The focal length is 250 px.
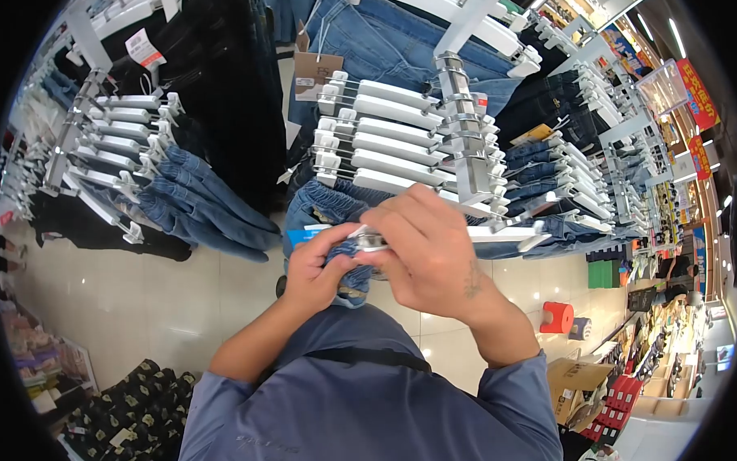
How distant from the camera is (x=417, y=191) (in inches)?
7.74

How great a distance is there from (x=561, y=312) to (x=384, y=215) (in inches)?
90.83

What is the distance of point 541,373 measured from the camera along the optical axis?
0.231 metres

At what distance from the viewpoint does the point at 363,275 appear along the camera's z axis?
284mm

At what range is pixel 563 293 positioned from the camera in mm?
2061

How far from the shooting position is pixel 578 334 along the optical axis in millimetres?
1753

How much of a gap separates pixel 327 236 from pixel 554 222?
1.651ft

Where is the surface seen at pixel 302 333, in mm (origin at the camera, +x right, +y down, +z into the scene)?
(-112, 176, 388)

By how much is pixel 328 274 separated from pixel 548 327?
242.4 cm

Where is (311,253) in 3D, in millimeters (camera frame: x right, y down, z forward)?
(-60, 24, 257)

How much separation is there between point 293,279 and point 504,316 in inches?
9.22

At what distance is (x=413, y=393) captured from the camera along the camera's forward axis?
0.254 m

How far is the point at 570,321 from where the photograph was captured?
157.3 cm

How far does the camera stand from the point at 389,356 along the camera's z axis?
1.122ft

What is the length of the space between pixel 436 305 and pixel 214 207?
0.488m

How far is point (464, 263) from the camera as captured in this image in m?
0.176

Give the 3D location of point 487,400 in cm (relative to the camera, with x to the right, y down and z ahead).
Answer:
(16.1, 22.9, 24.8)
